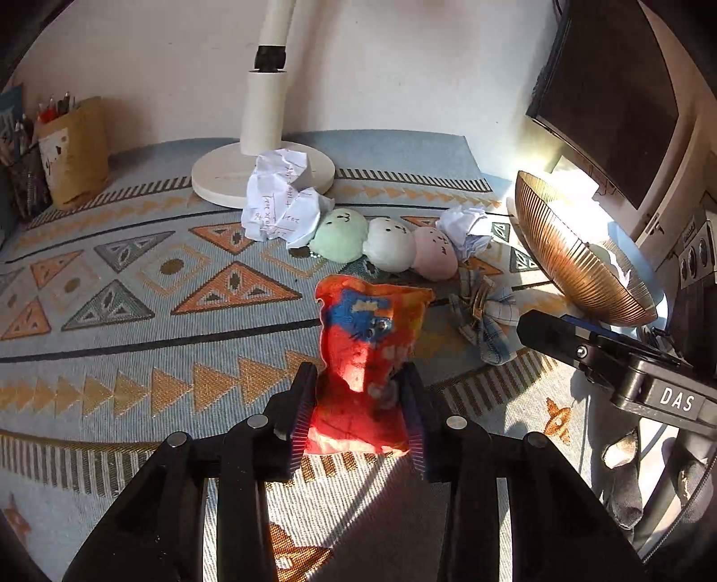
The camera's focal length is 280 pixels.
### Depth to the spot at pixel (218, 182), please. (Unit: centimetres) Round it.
It's about 22 cm away.

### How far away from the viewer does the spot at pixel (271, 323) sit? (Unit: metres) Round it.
It's about 0.16 m away.

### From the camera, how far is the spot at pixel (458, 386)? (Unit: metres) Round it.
Its depth is about 0.16 m.

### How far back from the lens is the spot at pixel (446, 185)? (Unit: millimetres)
About 366 mm from the camera.

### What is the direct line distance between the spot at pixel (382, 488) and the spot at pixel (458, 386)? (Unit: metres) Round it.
roughly 0.08 m

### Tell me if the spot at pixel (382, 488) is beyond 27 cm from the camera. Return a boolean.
False

